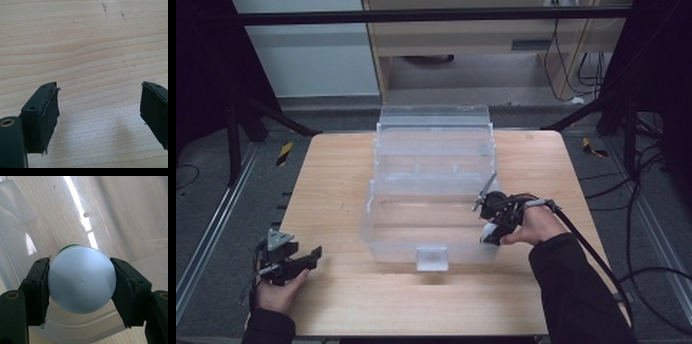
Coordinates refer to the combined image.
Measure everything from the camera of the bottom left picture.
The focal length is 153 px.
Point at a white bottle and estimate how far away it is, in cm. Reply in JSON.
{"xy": [81, 281], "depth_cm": 7.9}
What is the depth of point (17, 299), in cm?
6.6
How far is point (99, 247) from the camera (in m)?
0.18
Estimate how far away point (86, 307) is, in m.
0.08
